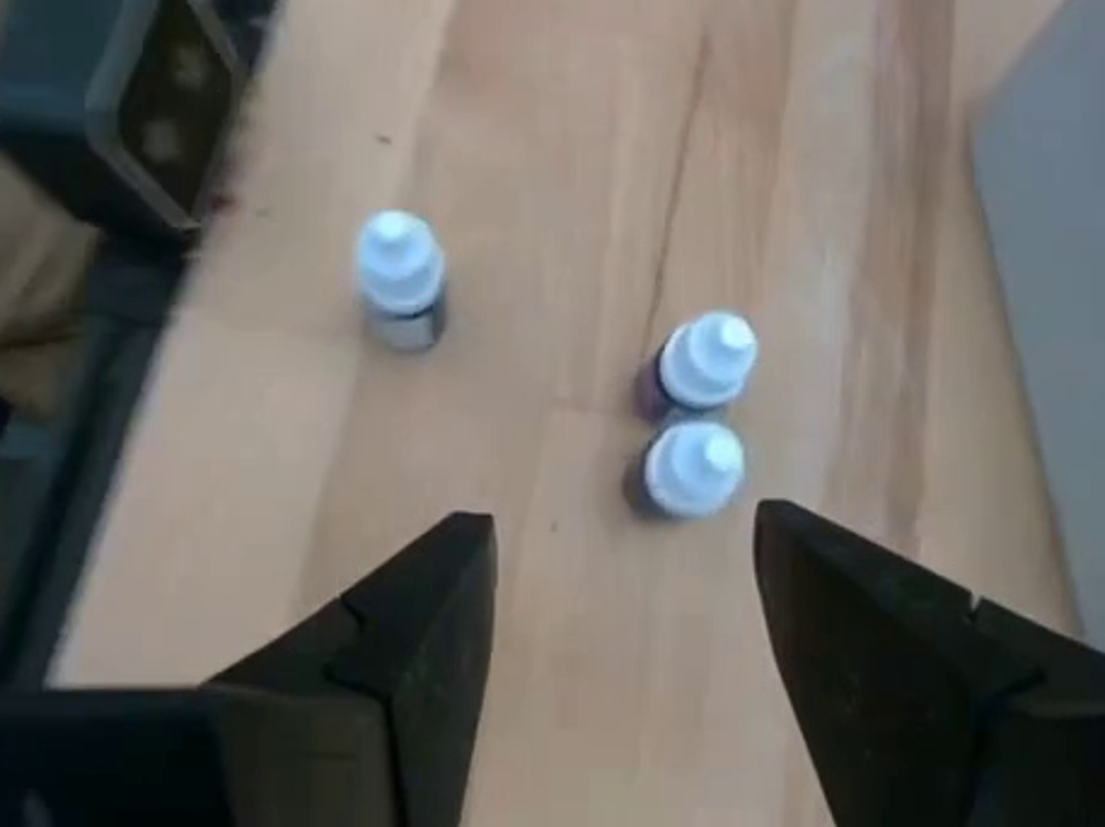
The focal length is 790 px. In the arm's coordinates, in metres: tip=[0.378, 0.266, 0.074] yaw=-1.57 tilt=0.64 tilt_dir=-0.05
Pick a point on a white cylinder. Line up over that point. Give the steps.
White cylinder: at (697, 463)
Going straight down, the gripper lands at: (588, 562)
Error right in the image ≈ 0.017 m
Error up in the image ≈ 0.015 m
Image right, in the arm's axes = (cos(yaw), sin(yaw)) = (cos(-1.57), sin(-1.57)) = (0.001, -1.000)
Image up, in the arm's axes = (-sin(yaw), cos(yaw)) = (1.000, 0.001)
Move = error right × image right + error up × image up = 0.017 × (0.001, -1.000) + 0.015 × (1.000, 0.001) = (0.015, -0.017) m
Target = tip + move = (0.378, 0.266) + (0.015, -0.017) = (0.393, 0.249) m
Length of the move = √(0.015² + (-0.017)²) = 0.023 m
Lined up to begin with (within 0.02 m)? 0.023 ≥ 0.02, so no
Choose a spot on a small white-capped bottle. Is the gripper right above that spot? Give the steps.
Small white-capped bottle: at (400, 262)
Going straight down, the gripper lands at: (588, 562)
Error right in the image ≈ -0.038 m
Error up in the image ≈ 0.053 m
Image right, in the arm's axes = (cos(yaw), sin(yaw)) = (cos(-1.57), sin(-1.57)) = (0.001, -1.000)
Image up, in the arm's axes = (-sin(yaw), cos(yaw)) = (1.000, 0.001)
Move = error right × image right + error up × image up = -0.038 × (0.001, -1.000) + 0.053 × (1.000, 0.001) = (0.053, 0.038) m
Target = tip + move = (0.378, 0.266) + (0.053, 0.038) = (0.431, 0.304) m
Length of the move = √(0.053² + 0.038²) = 0.065 m
Lined up (within 0.02 m)? 0.065 ≥ 0.02, so no
